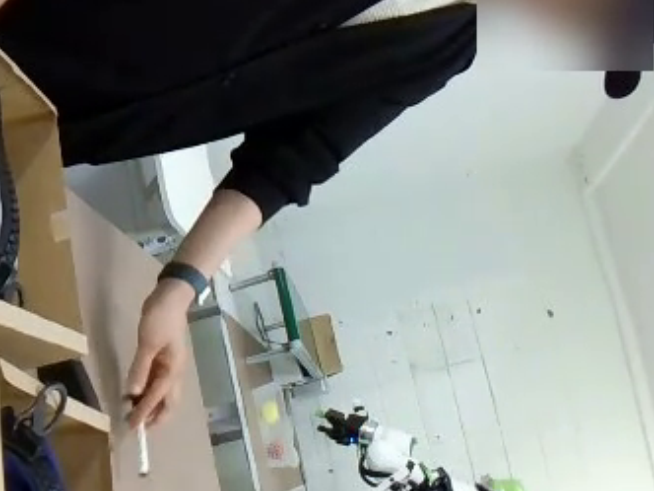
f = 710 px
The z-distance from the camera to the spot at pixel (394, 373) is eleven feet.
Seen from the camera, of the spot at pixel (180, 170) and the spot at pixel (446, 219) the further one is the spot at pixel (446, 219).
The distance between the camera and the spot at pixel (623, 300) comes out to eleven feet.
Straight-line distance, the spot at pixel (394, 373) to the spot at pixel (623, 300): four feet.
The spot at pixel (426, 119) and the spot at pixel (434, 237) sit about two feet from each other.
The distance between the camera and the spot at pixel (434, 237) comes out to twelve feet.
